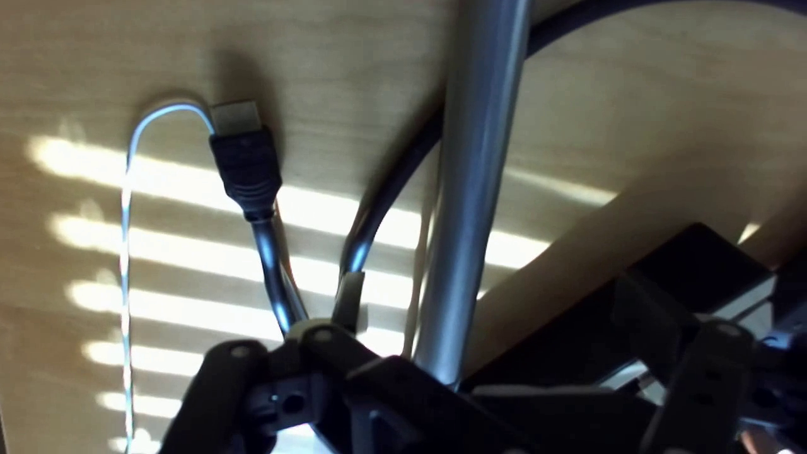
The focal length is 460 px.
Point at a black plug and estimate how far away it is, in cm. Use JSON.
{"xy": [242, 142], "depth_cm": 15.0}
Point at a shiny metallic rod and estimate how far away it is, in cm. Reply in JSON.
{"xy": [494, 19], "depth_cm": 13.7}
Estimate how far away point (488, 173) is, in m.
0.156
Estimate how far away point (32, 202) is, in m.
0.165
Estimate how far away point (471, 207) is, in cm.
16.0
